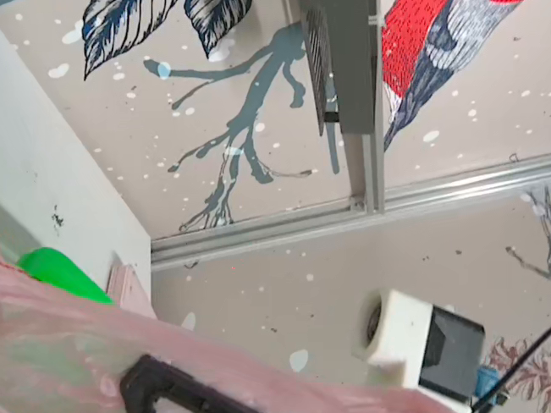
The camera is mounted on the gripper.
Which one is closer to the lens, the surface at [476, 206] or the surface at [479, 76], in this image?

It's the surface at [479, 76].

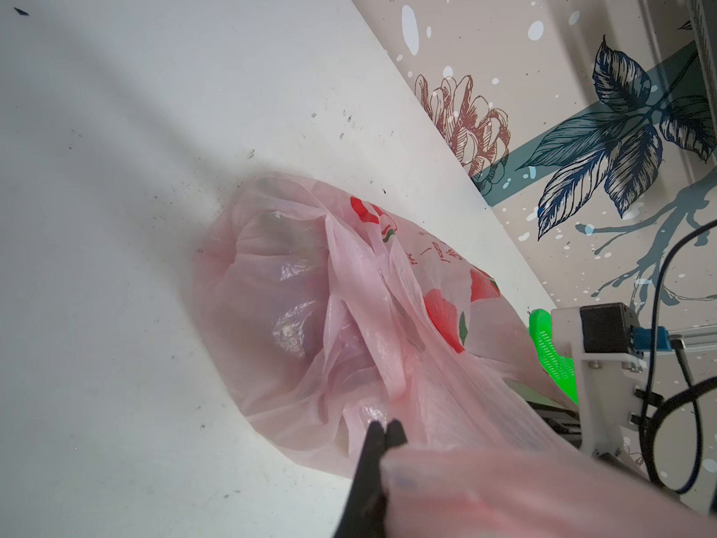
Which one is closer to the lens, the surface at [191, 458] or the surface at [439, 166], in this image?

It's the surface at [191, 458].

